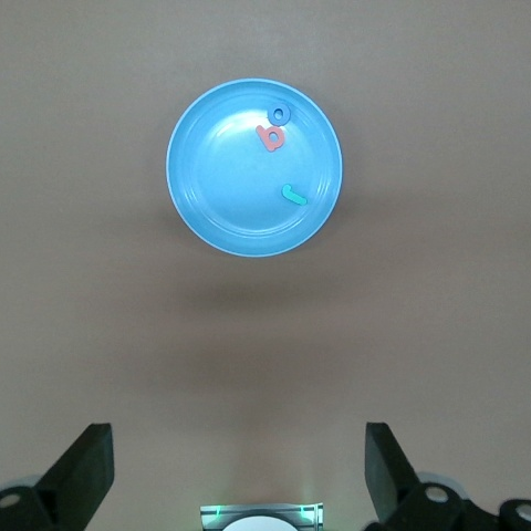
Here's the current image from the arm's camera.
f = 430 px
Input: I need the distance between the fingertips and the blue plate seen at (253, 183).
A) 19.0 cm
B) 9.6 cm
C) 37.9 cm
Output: C
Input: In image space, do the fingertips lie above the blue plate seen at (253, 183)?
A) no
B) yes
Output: A
